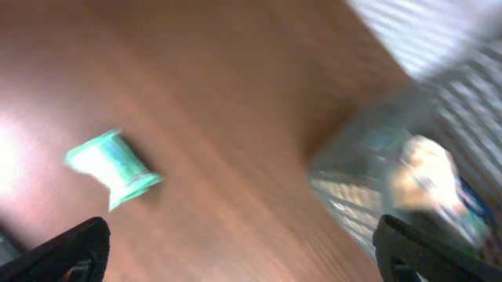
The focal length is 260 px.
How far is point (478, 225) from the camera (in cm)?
44.7
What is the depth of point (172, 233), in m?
0.427
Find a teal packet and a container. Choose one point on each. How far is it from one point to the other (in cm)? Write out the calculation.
Teal packet: pixel (114, 169), depth ≈ 37.9 cm
Container: pixel (344, 195), depth ≈ 42.4 cm
Difference across the image ≈ 36.4 cm
Depth difference = 42.4 - 37.9 = 4.5 cm
Straight-line distance = √(difference across the image² + depth difference²) = √(36.4² + 4.5²) = 36.7 cm
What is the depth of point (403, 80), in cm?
54.7
